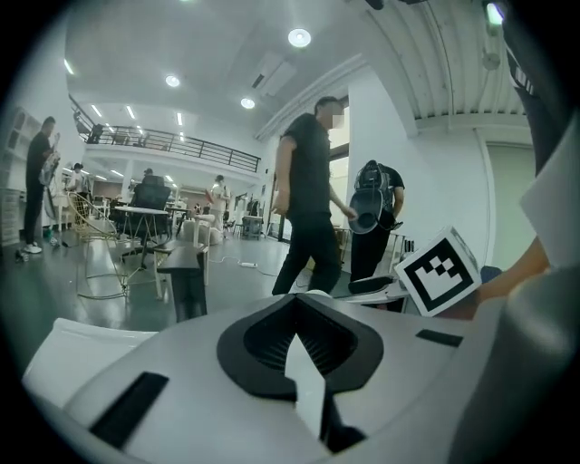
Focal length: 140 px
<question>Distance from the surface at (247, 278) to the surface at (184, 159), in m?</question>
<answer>5.072 meters.</answer>
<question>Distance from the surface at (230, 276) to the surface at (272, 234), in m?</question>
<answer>3.733 meters.</answer>
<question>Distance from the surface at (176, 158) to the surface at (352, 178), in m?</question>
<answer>5.540 meters.</answer>
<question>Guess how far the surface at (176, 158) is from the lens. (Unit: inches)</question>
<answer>142.1 inches.</answer>
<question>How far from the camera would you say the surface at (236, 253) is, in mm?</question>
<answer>2422 millimeters.</answer>
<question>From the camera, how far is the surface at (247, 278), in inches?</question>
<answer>58.2 inches.</answer>
